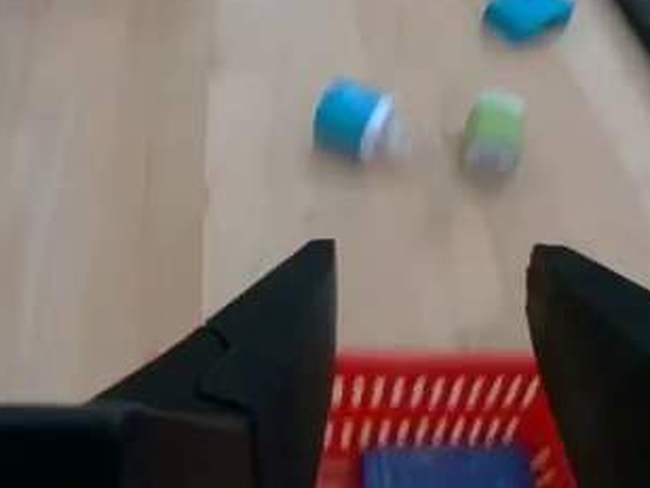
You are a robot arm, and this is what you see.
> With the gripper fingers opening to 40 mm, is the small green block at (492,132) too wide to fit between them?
No.
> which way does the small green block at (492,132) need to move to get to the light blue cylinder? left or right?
Left.
